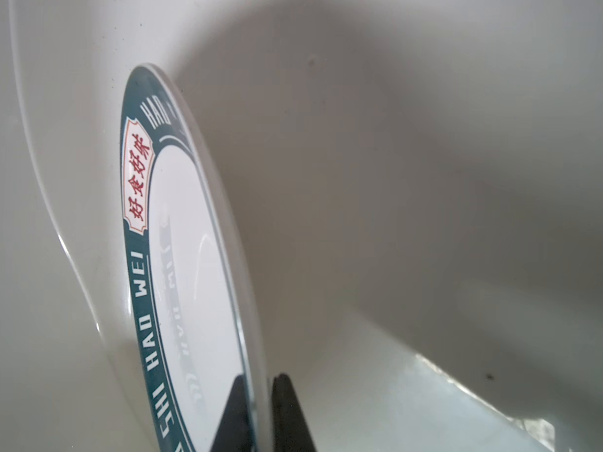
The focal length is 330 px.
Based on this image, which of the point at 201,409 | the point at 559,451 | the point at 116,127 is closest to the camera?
the point at 559,451

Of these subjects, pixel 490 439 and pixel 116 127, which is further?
pixel 116 127

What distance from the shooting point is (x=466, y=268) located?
93mm

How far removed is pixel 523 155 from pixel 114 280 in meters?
0.23

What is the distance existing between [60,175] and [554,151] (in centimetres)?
22.7

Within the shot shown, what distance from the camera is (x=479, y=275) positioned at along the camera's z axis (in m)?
0.09

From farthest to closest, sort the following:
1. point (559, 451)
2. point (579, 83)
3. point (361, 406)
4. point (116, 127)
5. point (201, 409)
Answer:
point (116, 127)
point (201, 409)
point (361, 406)
point (559, 451)
point (579, 83)

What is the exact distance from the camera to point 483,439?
0.10 meters

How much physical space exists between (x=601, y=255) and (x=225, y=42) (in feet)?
0.41

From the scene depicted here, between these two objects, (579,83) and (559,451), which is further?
(559,451)

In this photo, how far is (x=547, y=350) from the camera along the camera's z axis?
88 millimetres

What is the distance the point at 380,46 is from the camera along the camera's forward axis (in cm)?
8.7

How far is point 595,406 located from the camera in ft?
0.28

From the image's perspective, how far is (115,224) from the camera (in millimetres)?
208

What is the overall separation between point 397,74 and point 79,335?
0.23 meters

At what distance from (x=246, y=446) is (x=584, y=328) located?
0.08 metres

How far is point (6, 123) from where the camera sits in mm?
157

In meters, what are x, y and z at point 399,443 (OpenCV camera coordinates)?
(0.031, 0.067, 0.119)

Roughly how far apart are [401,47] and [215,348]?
12.8cm

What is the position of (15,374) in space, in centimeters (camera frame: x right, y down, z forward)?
(-16.8, 8.2, 18.2)

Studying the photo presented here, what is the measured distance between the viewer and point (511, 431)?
98 millimetres

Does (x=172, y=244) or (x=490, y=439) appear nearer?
(x=490, y=439)

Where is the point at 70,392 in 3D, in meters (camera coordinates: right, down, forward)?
(-0.146, 0.098, 0.199)
